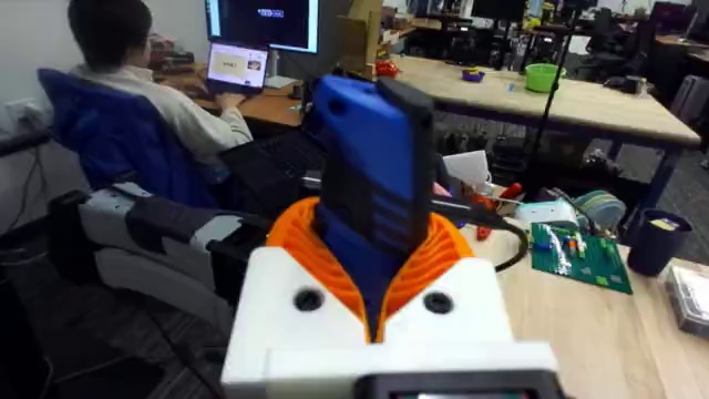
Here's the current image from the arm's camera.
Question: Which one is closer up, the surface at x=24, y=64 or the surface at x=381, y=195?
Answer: the surface at x=381, y=195

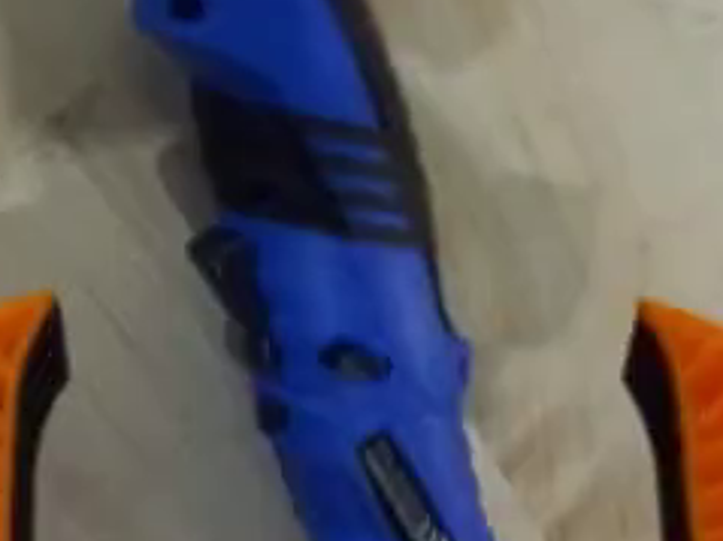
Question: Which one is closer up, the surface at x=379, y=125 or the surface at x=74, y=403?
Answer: the surface at x=379, y=125

